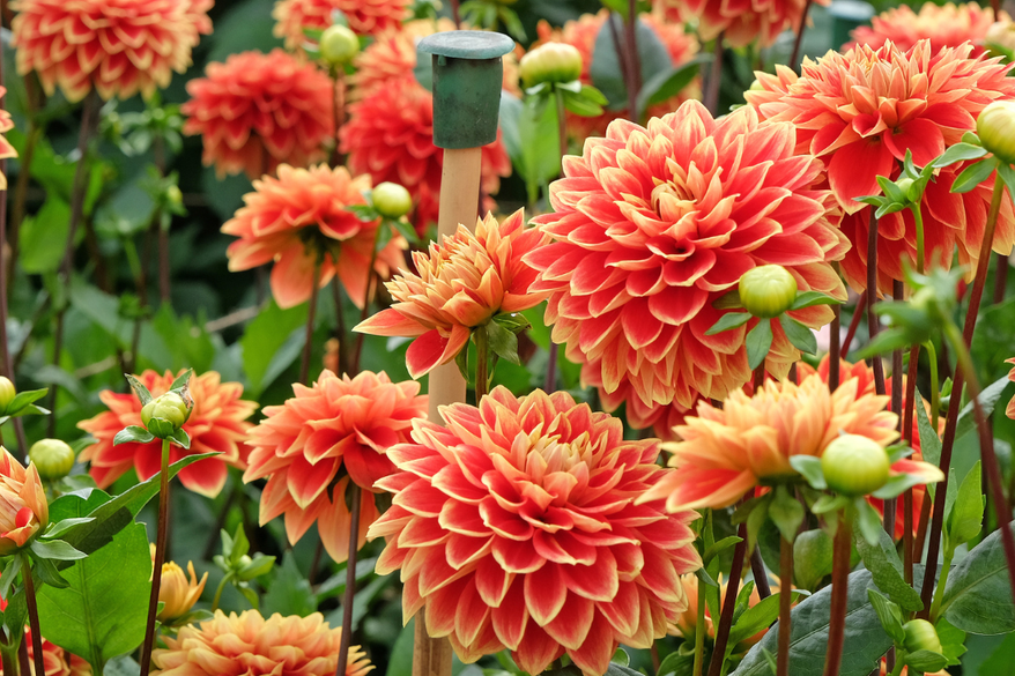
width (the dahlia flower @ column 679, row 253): 115 mm
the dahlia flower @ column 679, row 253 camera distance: 701 mm
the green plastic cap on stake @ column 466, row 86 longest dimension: 53 mm
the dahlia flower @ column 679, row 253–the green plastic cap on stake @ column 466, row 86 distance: 154 mm
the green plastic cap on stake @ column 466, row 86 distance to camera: 798 mm
